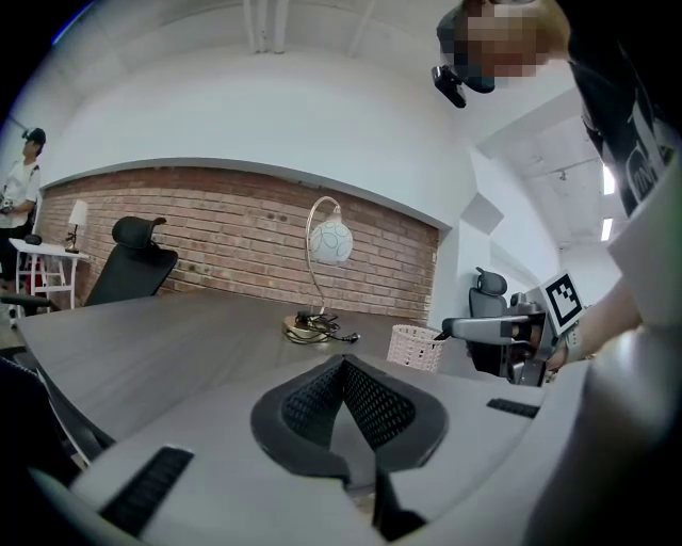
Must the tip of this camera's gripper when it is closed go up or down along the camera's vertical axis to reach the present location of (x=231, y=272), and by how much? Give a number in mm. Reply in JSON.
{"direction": "up", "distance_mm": 53}

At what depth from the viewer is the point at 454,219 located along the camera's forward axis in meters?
0.97

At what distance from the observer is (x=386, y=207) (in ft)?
3.28

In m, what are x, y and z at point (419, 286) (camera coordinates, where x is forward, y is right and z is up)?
(1.057, 0.545, -0.098)

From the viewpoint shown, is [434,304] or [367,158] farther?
[434,304]

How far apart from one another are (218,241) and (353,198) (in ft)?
2.67

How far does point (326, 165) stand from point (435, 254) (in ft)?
3.15

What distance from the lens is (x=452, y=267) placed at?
948 mm

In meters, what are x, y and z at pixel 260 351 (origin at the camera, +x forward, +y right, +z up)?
(0.286, -0.163, -0.160)

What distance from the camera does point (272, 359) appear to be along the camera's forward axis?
0.875 ft

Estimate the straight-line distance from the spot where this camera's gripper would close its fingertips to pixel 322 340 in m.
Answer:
0.32

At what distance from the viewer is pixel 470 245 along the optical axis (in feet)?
3.12

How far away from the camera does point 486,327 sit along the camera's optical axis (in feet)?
0.50

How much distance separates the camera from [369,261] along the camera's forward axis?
959mm

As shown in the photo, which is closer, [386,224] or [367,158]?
[367,158]

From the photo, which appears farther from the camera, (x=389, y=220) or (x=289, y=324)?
(x=389, y=220)

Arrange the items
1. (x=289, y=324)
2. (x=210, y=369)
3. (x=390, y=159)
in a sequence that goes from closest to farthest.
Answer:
(x=210, y=369) → (x=289, y=324) → (x=390, y=159)

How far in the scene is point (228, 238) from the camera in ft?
2.46

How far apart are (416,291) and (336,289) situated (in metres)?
0.57

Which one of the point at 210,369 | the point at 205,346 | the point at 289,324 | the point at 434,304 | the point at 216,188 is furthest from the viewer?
the point at 434,304

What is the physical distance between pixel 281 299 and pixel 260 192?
2.006 ft

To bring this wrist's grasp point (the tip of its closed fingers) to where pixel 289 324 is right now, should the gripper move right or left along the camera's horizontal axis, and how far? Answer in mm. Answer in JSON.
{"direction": "left", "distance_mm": 142}

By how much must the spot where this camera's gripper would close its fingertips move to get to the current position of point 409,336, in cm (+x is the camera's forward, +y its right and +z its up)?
(10.2, 9.0, -3.9)

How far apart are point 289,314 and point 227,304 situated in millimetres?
243

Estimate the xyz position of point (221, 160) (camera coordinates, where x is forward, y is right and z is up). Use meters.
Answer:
(0.632, -0.640, 0.596)

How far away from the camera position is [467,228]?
95.0 centimetres

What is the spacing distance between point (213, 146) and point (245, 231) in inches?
21.01
